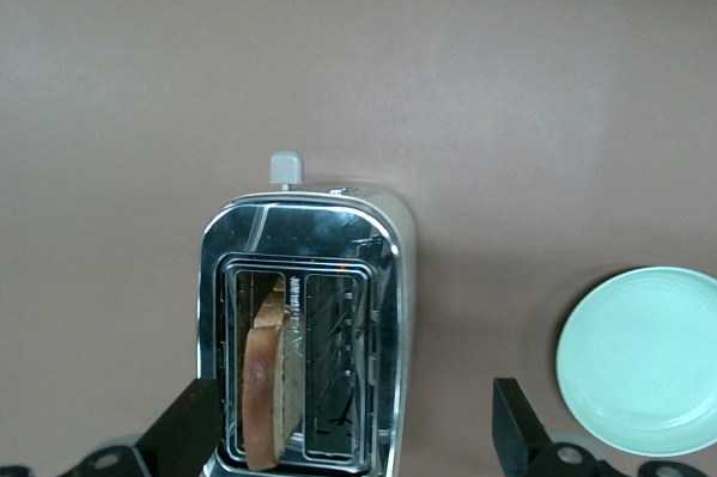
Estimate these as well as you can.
fingertips → the toaster at pixel x=390, y=268 (inches): 6.3
Euclidean distance to the pale green plate at pixel x=660, y=360 from fingertips (inches): 17.5
